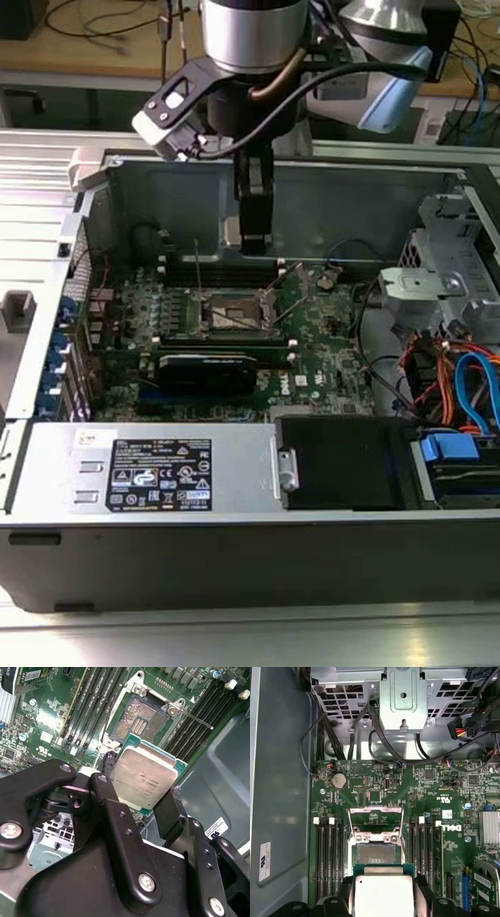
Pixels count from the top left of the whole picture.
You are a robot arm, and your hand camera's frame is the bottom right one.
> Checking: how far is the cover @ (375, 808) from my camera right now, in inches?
9.9 in
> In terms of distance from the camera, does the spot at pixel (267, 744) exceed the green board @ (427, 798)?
Nope
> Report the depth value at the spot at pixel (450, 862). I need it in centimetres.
27.3 cm
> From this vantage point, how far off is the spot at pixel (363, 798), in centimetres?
28.2 cm
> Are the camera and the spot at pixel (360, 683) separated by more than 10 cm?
Yep
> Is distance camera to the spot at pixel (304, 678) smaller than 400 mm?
Yep
